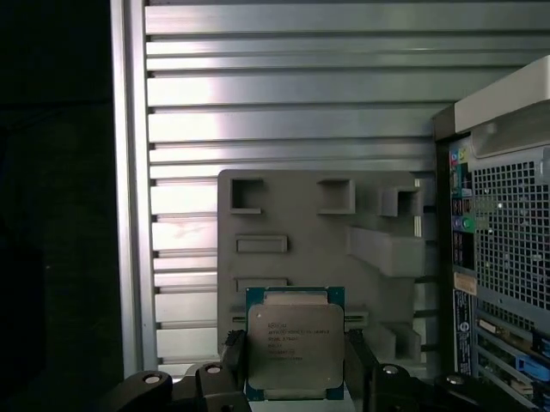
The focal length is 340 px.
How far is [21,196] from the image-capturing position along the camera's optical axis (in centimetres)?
117.8

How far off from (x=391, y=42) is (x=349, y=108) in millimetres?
89

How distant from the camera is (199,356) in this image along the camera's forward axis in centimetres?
37.6

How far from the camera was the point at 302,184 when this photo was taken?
0.37 m

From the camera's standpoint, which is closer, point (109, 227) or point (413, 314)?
point (413, 314)

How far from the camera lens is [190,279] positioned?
376 mm

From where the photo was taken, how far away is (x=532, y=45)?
0.38 meters

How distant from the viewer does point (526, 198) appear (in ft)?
0.86

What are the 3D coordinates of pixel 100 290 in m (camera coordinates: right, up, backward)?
(-0.610, -0.281, -1.187)

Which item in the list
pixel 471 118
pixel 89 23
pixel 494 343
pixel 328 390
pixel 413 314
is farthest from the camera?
pixel 89 23

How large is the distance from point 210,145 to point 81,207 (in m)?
1.01

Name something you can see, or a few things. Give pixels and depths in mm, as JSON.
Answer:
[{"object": "grey holder tray", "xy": [284, 202], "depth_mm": 372}, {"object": "cpu", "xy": [294, 339], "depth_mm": 151}]

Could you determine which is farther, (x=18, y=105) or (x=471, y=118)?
(x=18, y=105)

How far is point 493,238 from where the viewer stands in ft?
0.99

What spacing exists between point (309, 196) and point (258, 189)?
0.186 feet

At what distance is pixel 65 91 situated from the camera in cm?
116.9

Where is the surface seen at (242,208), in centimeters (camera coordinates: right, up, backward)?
(-3.4, 0.3, -36.9)

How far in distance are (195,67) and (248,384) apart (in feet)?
1.09
